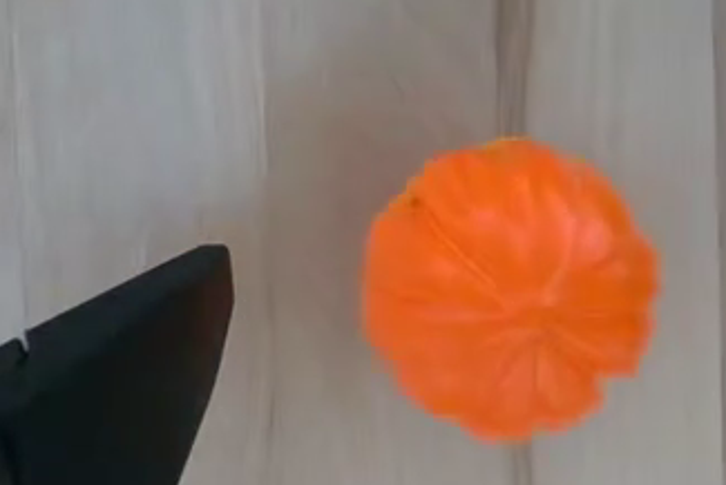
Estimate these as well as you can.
(1) Would someone who claims the orange ball lies left of the image centre be mistaken?
a. no
b. yes
Solution: b
(2) If the camera had to dodge the orange ball, which way should it dodge, left or right?
a. right
b. left
Solution: b
